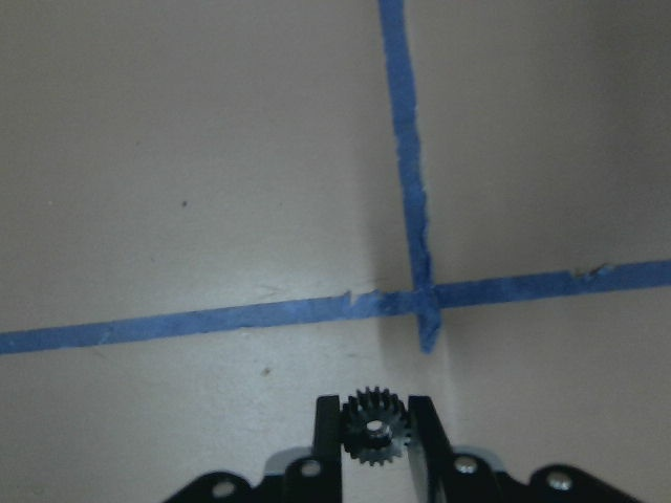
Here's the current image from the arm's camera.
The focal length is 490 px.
- how far to the bearing gear seen at <375, 419> from the fingertips
Measure in inches. Digits only.
= 0.6
